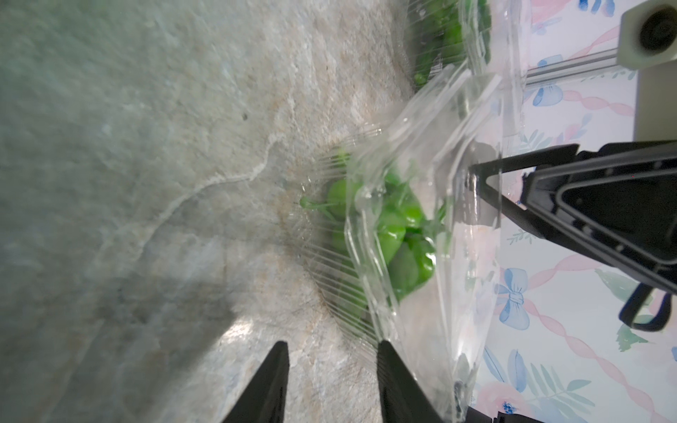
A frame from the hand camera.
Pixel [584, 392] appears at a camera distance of 0.502 meters.
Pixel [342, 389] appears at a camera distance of 0.164 meters.
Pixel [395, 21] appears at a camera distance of 0.182 meters.
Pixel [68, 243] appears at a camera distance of 0.062 meters.
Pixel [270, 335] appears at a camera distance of 0.114 meters.
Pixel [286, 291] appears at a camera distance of 0.120 meters.
